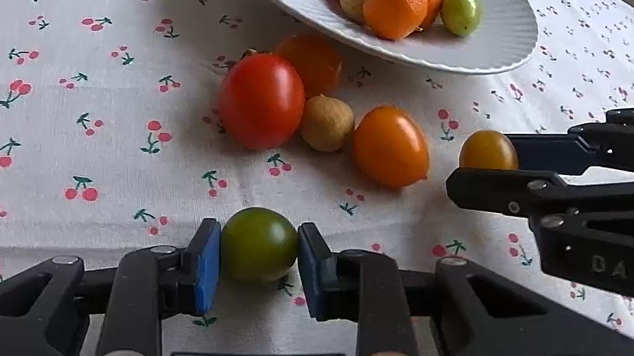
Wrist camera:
If the image were flipped left-to-right, on which side of the small orange fruit at (x=394, y=9) would the red tomato at (x=263, y=94) be, left or right?
right

Sweeping a ruler's edge bottom-to-top across the picture, which object does it meet first, the small orange fruit at (x=394, y=9) or the red tomato at (x=263, y=94)?
the red tomato

Suppose the small orange fruit at (x=394, y=9) and the red tomato at (x=263, y=94) trade spots. Would the small orange fruit at (x=394, y=9) then be the one farther left in the image?
yes

